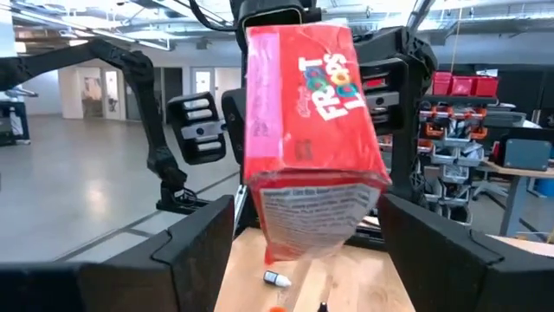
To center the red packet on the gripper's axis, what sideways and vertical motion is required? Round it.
0 centimetres to the right; 2 centimetres up
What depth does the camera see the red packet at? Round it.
Approximately 8 centimetres
